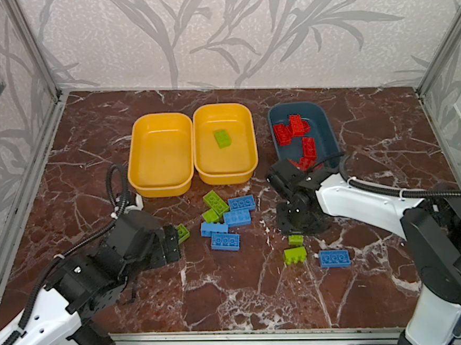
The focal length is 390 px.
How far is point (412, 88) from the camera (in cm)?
124.5
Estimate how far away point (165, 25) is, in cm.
109.0
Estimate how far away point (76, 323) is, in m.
0.52
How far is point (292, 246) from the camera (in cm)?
89.3
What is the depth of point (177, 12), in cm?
106.6
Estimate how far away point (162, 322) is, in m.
0.81
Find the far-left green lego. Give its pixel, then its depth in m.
(223, 139), 1.100 m
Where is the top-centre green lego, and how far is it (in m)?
(217, 206), 0.953 m
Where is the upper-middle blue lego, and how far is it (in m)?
(235, 216), 0.938 m
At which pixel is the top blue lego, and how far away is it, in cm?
(238, 204), 96.2 cm
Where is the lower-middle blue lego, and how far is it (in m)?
(218, 242), 0.902 m
